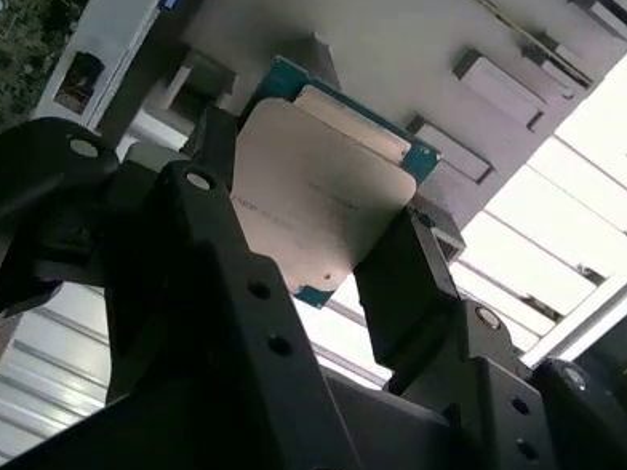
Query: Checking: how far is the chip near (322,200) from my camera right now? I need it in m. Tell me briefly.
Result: The camera sees the chip near (322,200) at a depth of 0.146 m.
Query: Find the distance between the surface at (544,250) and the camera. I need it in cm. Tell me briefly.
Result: In this image, the depth of the surface at (544,250) is roughly 44.2 cm.
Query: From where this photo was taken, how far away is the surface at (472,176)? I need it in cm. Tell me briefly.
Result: Looking through the camera, the surface at (472,176) is about 39.1 cm away.
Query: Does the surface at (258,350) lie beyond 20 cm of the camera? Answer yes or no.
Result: no
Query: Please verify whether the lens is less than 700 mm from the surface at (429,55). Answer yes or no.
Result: yes
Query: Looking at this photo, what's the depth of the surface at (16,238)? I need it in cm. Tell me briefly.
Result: The surface at (16,238) appears at a camera distance of 9.6 cm.
